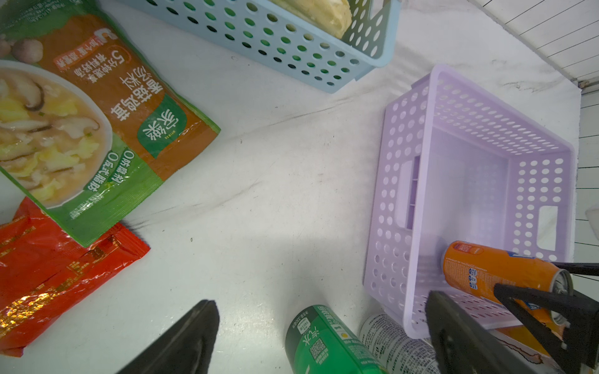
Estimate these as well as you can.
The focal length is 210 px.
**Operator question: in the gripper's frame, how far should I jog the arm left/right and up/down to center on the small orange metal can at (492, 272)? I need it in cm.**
21.1 centimeters to the right; 10.3 centimeters down

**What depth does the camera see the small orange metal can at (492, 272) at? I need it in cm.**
24.3 centimeters

